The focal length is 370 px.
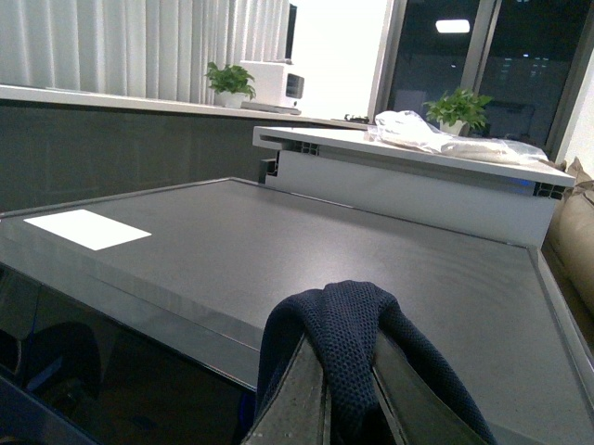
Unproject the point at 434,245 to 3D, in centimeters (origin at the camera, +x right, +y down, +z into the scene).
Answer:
(20.9, 2.8, 56.1)

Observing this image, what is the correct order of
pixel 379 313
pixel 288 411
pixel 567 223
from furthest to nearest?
pixel 567 223
pixel 379 313
pixel 288 411

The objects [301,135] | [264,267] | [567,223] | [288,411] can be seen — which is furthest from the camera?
[567,223]

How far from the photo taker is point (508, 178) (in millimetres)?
626

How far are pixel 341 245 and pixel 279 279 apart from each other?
155mm

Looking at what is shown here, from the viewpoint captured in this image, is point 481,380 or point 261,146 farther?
point 261,146

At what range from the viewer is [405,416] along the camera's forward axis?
0.06m

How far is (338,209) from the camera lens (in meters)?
0.70

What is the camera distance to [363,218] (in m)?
0.66

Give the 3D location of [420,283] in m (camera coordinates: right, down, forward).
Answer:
(0.141, 0.064, 0.421)

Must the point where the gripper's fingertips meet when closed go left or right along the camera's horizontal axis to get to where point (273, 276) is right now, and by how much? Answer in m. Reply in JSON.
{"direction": "left", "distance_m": 0.033}

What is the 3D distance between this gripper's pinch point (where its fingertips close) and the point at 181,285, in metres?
0.26

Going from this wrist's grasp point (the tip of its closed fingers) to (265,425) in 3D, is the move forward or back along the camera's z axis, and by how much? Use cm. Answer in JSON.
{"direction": "back", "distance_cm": 4.2}

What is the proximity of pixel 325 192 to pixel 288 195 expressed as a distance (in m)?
0.08

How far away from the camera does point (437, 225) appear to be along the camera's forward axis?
684 millimetres

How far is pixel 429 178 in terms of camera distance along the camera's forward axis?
67.8cm

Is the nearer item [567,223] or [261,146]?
[261,146]

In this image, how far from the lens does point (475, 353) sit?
0.969ft

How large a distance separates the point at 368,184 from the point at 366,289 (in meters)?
0.66

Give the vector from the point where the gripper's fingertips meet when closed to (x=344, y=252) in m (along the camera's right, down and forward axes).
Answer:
(0.054, 0.011, 0.383)

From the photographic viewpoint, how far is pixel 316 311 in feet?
0.27

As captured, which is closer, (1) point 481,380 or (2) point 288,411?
(2) point 288,411

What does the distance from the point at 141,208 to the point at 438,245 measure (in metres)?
0.44

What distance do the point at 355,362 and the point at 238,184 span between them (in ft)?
2.47

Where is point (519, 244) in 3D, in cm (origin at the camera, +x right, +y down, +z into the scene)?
(37.7, 3.0, 62.3)

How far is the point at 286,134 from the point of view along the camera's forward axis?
0.78m
